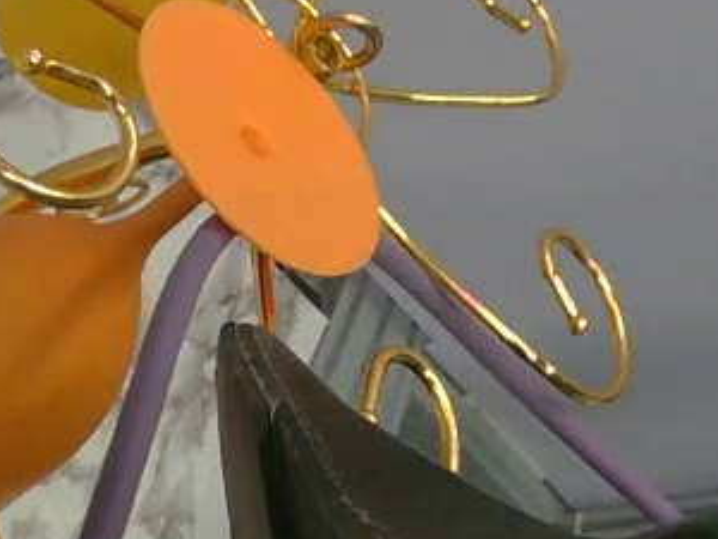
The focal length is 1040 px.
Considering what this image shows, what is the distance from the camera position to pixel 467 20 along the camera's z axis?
0.623 m

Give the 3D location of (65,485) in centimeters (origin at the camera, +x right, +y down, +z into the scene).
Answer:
(-16.1, 11.9, 55.8)

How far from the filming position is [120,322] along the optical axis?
0.912 ft

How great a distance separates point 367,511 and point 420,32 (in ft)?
1.897

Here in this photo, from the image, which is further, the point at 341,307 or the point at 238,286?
the point at 341,307

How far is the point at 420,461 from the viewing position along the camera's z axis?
0.323 feet

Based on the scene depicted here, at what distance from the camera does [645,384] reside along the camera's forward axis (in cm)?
79.6

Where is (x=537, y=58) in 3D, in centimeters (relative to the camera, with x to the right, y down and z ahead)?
(10.0, -12.3, 63.1)

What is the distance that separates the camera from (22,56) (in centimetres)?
38.1

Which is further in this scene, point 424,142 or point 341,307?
point 341,307

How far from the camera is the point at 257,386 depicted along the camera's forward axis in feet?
0.390

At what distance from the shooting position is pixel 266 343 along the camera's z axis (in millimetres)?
132

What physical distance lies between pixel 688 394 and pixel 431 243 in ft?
0.673

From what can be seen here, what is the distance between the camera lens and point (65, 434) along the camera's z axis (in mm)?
279

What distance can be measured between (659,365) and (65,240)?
58.4 cm

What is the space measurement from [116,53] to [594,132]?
1.162ft

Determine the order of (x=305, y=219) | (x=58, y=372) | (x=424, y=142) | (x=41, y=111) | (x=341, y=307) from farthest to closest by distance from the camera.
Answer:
(x=341, y=307)
(x=424, y=142)
(x=41, y=111)
(x=58, y=372)
(x=305, y=219)
